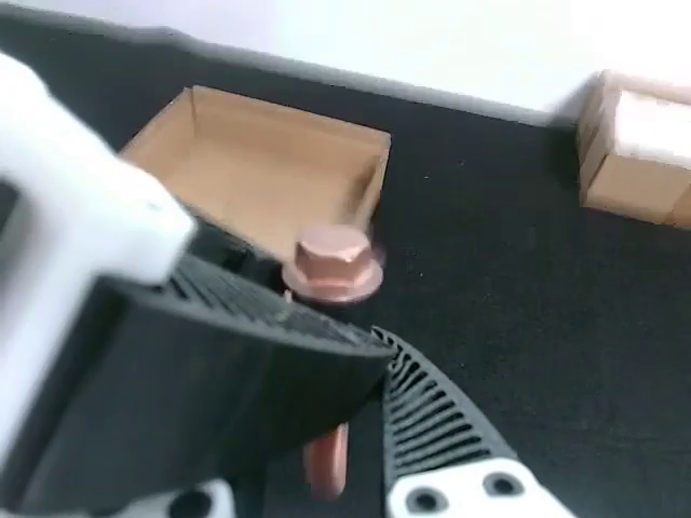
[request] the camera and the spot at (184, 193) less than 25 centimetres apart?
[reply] No.
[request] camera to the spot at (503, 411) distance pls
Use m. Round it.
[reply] 0.27 metres.
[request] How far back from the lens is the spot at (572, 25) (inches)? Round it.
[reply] Close to 17 inches.
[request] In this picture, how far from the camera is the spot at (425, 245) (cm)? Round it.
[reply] Approximately 37 centimetres.
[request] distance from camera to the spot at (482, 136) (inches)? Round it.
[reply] Around 19 inches.
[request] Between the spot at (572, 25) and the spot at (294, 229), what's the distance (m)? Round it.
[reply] Roughly 0.30 metres in a straight line.
